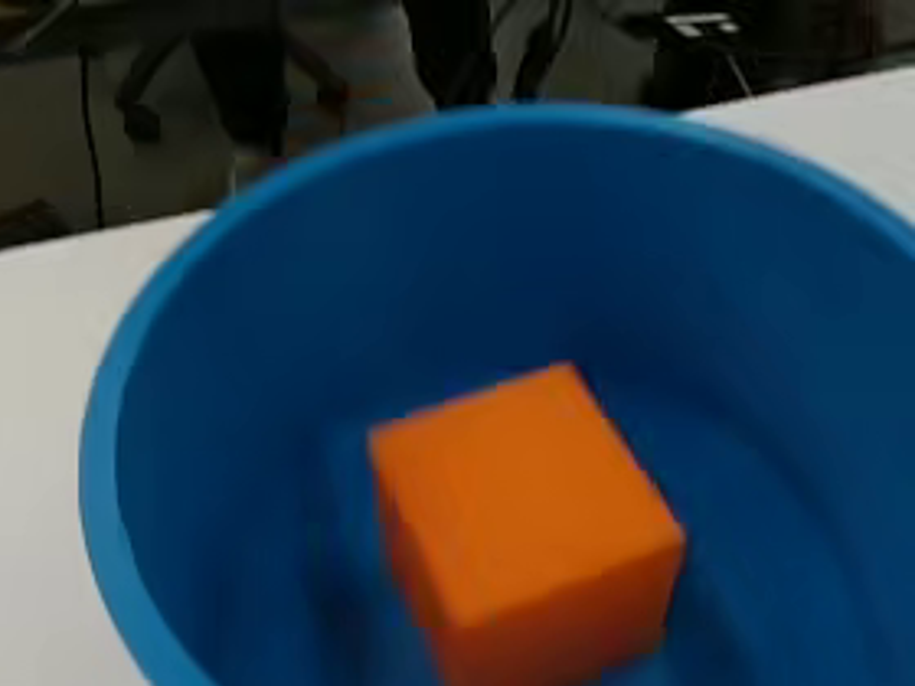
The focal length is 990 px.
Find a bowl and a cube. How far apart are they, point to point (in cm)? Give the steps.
Bowl: pixel (138, 406), depth ≈ 19.1 cm
Cube: pixel (524, 524), depth ≈ 20.4 cm
Gap in the image plane ≈ 8.0 cm
Depth gap = 20.4 - 19.1 = 1.3 cm
Straight-line distance = √(gap in the image plane² + depth gap²) = √(8.0² + 1.3²) = 8.1 cm
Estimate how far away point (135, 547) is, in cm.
16.9
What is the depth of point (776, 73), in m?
0.825
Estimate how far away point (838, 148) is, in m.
0.372
